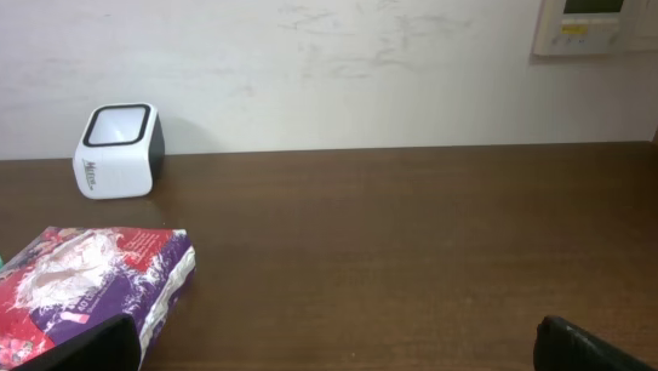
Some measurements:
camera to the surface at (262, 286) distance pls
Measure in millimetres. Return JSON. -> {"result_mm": 357}
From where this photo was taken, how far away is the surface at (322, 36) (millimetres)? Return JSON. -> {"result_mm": 554}
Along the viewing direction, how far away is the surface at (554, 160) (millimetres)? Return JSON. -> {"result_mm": 586}
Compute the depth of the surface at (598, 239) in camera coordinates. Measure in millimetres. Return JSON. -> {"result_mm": 411}
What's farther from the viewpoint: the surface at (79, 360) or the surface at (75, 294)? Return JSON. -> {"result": "surface at (75, 294)"}
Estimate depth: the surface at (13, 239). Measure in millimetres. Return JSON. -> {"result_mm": 428}
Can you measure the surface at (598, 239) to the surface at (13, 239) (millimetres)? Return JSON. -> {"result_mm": 632}
